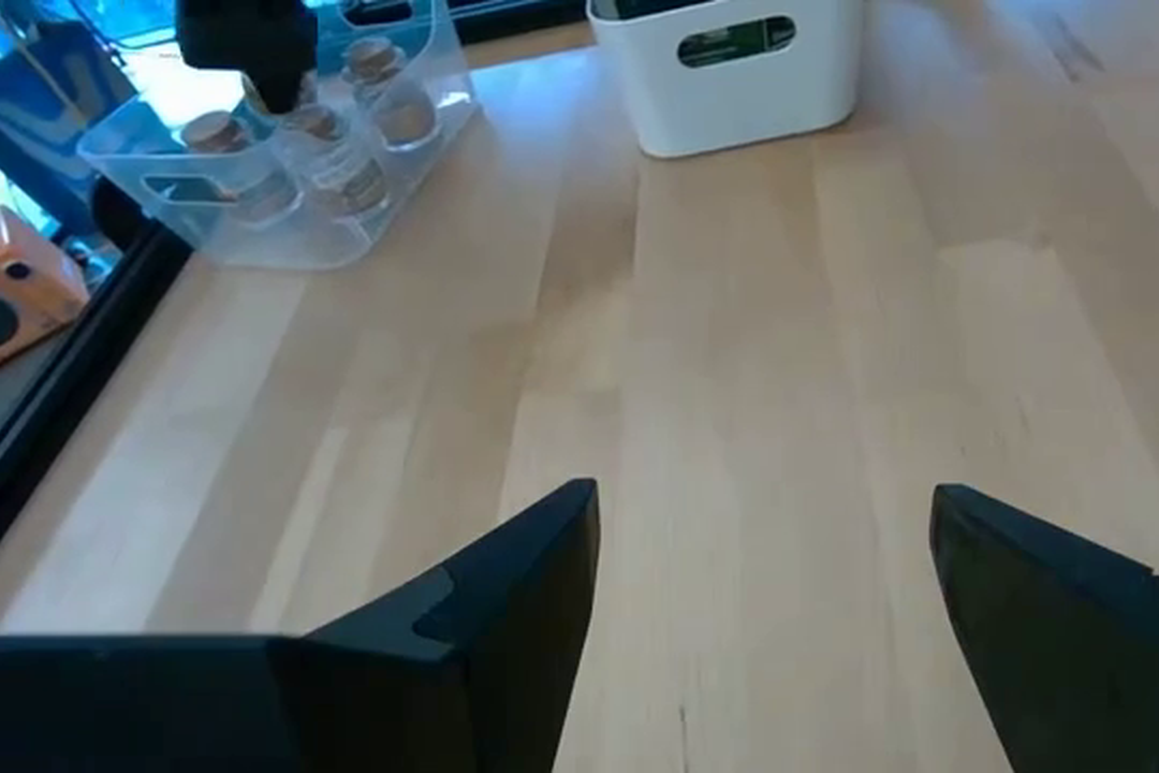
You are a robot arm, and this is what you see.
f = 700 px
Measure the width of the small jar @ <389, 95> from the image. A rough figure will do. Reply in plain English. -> The breadth of the small jar @ <389, 95> is about 4 cm.
